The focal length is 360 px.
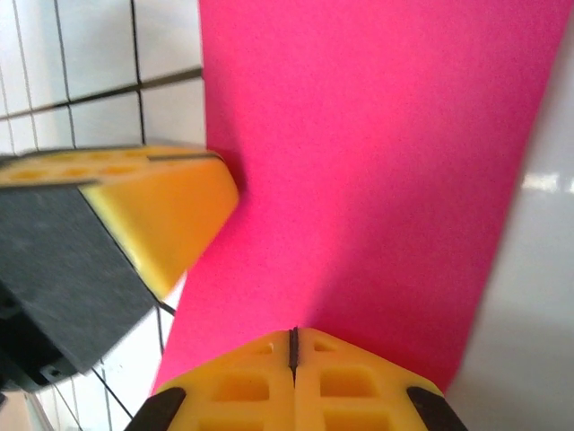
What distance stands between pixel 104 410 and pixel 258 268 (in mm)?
254

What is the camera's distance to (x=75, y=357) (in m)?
0.096

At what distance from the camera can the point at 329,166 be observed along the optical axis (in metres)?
0.088

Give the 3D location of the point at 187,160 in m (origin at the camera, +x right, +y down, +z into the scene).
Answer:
(-0.029, -0.017, 0.104)

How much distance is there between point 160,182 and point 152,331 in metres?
0.122

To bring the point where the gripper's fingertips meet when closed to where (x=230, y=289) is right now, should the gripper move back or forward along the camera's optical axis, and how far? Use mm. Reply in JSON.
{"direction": "forward", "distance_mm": 28}

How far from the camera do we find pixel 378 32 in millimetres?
74

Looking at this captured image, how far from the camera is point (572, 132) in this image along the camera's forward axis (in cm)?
5.5

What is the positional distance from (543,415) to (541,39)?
0.215 feet

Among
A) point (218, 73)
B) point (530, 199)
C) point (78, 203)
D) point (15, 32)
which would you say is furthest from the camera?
point (15, 32)

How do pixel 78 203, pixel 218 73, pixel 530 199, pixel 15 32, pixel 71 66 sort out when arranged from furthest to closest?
pixel 15 32 > pixel 71 66 > pixel 218 73 > pixel 78 203 > pixel 530 199

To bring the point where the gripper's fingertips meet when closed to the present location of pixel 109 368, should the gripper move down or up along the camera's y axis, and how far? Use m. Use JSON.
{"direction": "down", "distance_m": 0.072}

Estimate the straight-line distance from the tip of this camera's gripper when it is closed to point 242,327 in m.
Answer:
0.032

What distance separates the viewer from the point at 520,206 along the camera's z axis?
0.203 feet

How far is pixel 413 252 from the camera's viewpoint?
0.076 meters

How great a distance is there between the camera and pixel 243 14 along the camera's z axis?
3.98 inches

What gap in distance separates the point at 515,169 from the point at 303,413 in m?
0.055

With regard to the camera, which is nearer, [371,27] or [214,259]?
[371,27]

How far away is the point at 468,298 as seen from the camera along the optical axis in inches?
2.76

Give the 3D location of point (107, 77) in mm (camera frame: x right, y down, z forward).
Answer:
(-89, -70, 173)

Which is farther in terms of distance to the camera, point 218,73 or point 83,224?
point 218,73

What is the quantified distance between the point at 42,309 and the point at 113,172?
0.129ft

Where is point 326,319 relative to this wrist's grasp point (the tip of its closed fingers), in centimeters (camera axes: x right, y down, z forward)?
(0.9, -0.8, 0.2)

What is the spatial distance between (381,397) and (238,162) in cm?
7.7

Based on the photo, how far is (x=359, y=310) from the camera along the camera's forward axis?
0.287ft

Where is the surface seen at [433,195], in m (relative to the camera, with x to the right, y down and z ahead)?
(0.030, -0.005, 0.071)

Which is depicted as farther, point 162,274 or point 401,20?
point 162,274
